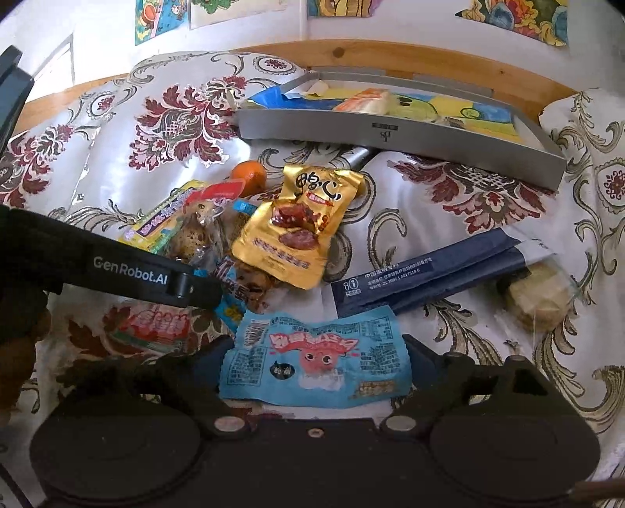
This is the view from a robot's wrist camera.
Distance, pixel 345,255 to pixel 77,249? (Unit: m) 0.163 metres
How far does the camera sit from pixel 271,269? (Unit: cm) 18.4 centimetres
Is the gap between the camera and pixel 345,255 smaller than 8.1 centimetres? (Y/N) N
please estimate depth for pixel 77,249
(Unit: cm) 6.9 centimetres
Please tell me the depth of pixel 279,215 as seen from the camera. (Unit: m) 0.198 metres
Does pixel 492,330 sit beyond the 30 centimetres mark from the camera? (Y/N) N
